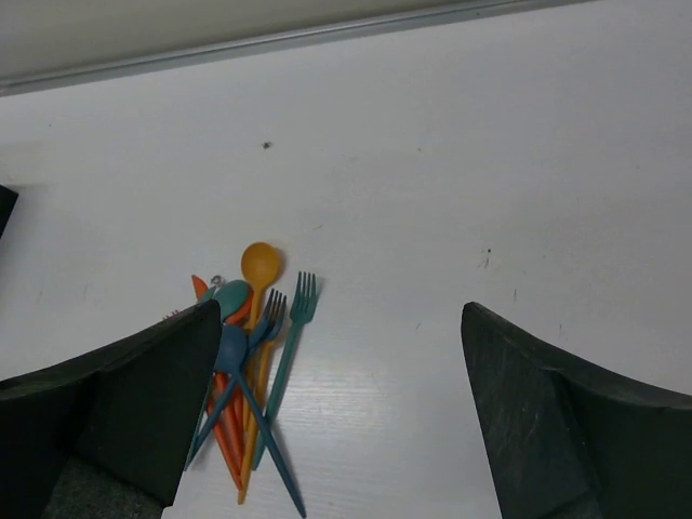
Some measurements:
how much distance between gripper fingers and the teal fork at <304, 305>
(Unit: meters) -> roughly 0.259 meters
